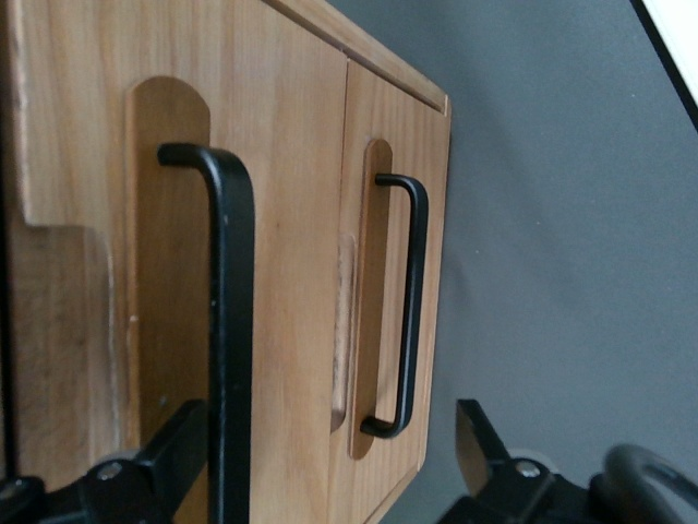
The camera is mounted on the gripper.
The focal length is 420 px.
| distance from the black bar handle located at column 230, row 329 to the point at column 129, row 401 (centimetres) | 4.7 |
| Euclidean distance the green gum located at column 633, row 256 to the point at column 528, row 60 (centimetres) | Not in view. |
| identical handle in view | Yes. |
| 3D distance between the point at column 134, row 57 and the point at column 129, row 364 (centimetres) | 10.0 |
